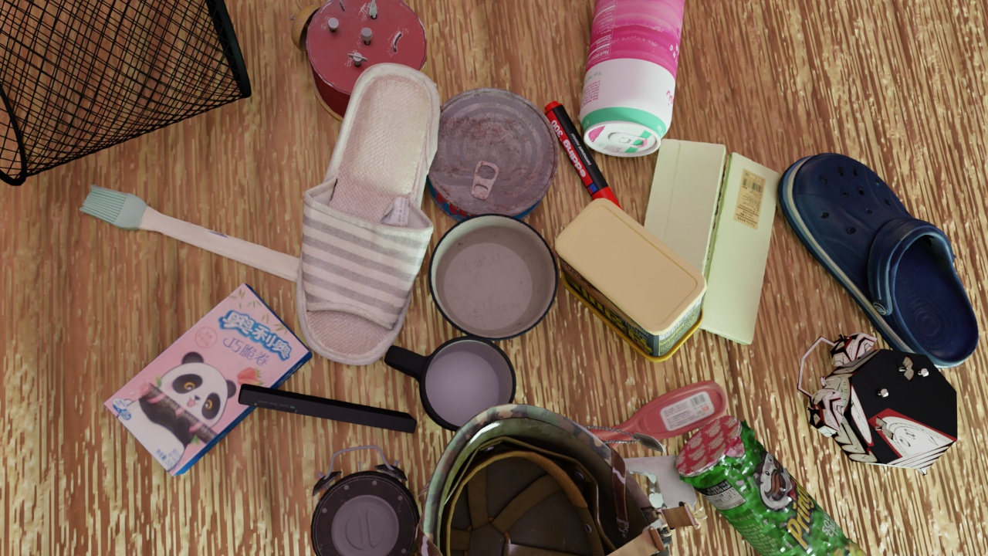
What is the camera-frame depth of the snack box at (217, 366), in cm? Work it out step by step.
Edges: (139, 442), (277, 316)
Physical size parallel to the image plane: about 16.4 cm
Size in the image = sqrt((277 - 139)^2 + (442 - 316)^2) = 187 px
Focal length: about 710 px
Distance = focal length * physical size / size in the image = 710 * 16.4 / 187 = 62.3 cm
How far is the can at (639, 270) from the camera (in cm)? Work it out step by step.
Edges: (567, 225), (692, 332)
Physical size parallel to the image plane: about 14.6 cm
Size in the image = sqrt((692 - 567)^2 + (332 - 225)^2) = 165 px
Distance = focal length * physical size / size in the image = 710 * 14.6 / 165 = 62.8 cm
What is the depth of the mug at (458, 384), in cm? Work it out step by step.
Edges: (385, 363), (512, 363)
Physical size parallel to the image plane: about 11.0 cm
Size in the image = 512 - 385 = 127 px
Distance = focal length * physical size / size in the image = 710 * 11.0 / 127 = 61.5 cm
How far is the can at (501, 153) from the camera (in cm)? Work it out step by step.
Edges: (431, 163), (558, 163)
Physical size parallel to the image plane: about 12.3 cm
Size in the image = 558 - 431 = 127 px
Distance = focal length * physical size / size in the image = 710 * 12.3 / 127 = 68.8 cm
